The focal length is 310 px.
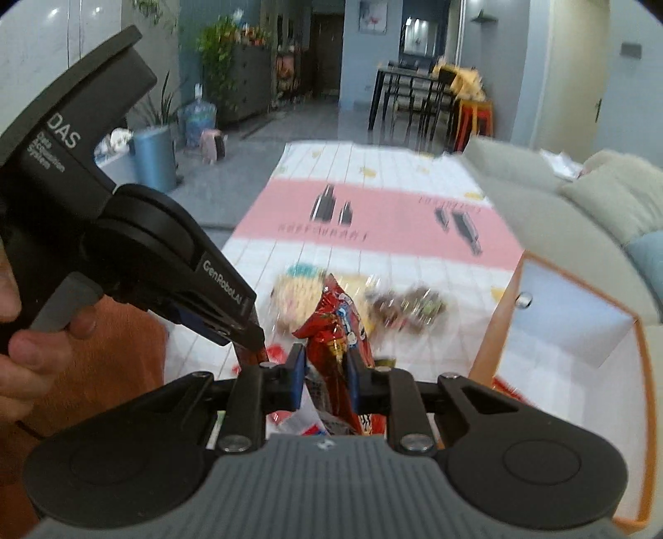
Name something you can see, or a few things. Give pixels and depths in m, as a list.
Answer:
- red snack bag (338, 332): 0.143 m
- orange box (560, 332): 0.344 m

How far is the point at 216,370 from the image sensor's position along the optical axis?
0.323 m

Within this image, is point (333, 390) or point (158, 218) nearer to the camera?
point (158, 218)

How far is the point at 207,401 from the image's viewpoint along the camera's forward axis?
0.260ft

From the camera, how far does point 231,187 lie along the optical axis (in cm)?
167.8

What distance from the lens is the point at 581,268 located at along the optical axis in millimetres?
516

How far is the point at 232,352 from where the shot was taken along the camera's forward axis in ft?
1.129

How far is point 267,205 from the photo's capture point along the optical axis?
2.066 ft

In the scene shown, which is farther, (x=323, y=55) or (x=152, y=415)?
(x=323, y=55)

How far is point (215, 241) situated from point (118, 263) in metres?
1.224

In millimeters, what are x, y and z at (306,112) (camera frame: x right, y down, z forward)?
(-270, -2241, 3738)

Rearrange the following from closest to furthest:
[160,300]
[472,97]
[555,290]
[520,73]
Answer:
[160,300] → [555,290] → [520,73] → [472,97]

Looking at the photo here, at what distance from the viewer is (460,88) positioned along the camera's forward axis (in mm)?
2380

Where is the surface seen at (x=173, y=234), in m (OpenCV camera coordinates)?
(-0.053, -0.016, 0.098)

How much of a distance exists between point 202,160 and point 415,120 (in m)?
3.022

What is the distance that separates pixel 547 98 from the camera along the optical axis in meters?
1.746

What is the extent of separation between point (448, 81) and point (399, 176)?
256.6cm

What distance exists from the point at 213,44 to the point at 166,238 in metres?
3.093
